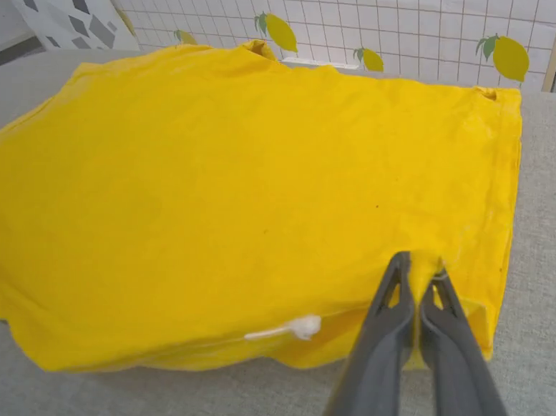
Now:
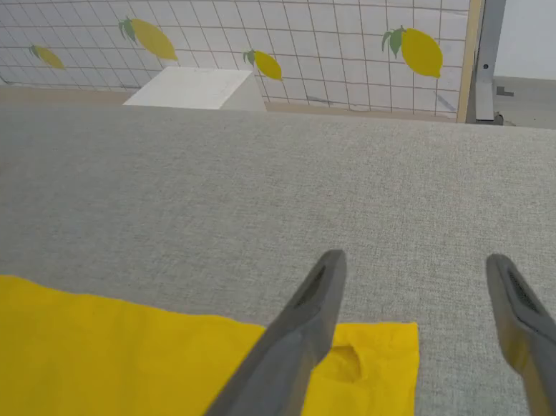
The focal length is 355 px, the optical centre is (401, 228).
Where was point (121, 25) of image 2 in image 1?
[256, 18]
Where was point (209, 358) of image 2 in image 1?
[418, 184]
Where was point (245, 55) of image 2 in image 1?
[355, 51]
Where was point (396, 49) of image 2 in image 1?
[488, 54]
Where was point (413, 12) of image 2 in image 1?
[508, 22]
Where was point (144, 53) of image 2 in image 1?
[270, 44]
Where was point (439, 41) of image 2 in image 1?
[528, 48]
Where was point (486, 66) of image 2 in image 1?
out of view
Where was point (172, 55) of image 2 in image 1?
[293, 47]
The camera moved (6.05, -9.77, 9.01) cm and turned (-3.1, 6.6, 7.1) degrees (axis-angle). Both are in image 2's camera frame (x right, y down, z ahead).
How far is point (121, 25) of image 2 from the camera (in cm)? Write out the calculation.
In image 1: (256, 18)
Lens distortion: too large to triangulate
Estimated depth ≈ 73.8 cm
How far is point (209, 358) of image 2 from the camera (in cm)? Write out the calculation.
In image 1: (418, 184)
Lens distortion: small
With the camera's turn undone = (418, 184) rotated by (3.1, -6.6, -7.1) degrees = (370, 165)
Shift in y = 165 − 358 = -193 px
Pixels from centre = 165 − 228 = -63 px
Depth = (focal length × move down − pixels from centre × move ahead) ÷ shift = (355 × (-9.77) − (-63) × 9.01) ÷ (-193) = (-3468.35 − (-567.63)) ÷ (-193) = -2900.72 ÷ (-193) = 15.0 cm
